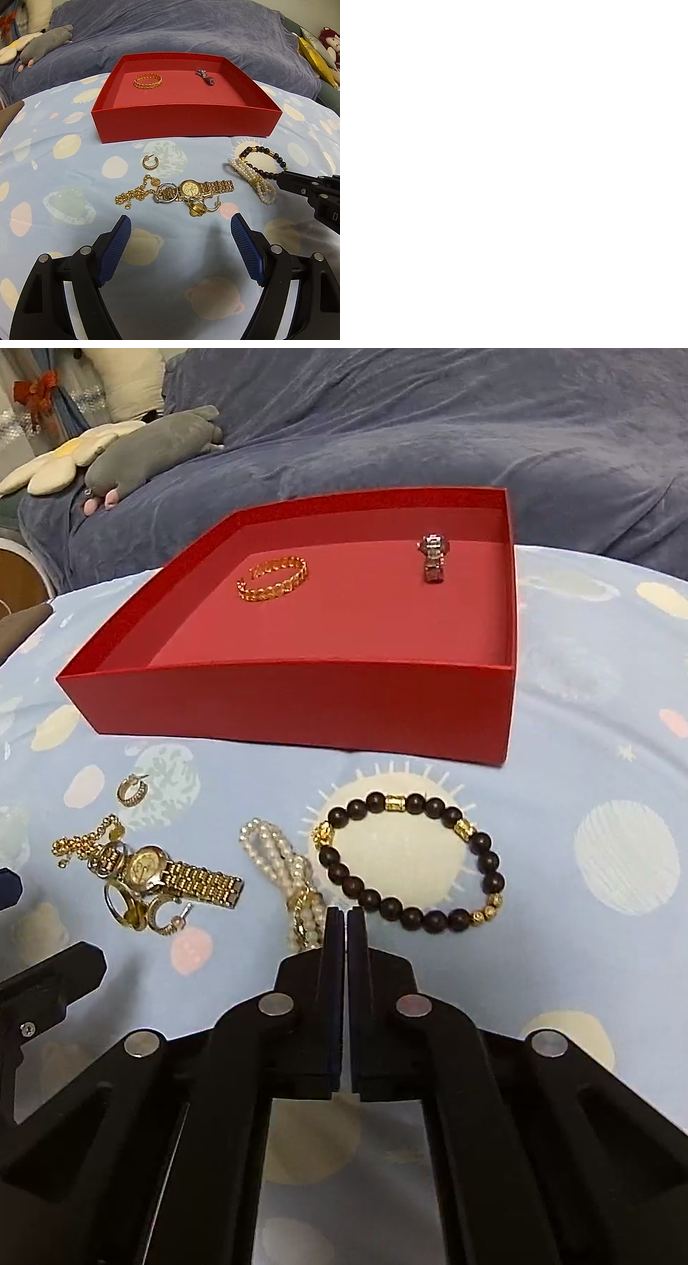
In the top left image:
> Please determine whether the gold watch @ (x=199, y=190) is closer to the camera than the small dark watch @ (x=206, y=77). True or false?
true
> The red tray @ (x=186, y=123) is how far from the spot at pixel (x=85, y=171)? Report lengths in mm. Roughly is fine.
approx. 130mm
> Find the distance between the red tray @ (x=186, y=123) and the camera. Report lengths in mm. Roughly is fine.
approx. 184mm
> How far does the spot at pixel (x=295, y=107) lie from the point of view of this shot? Report lengths in mm. Roughly is fine.
approx. 301mm
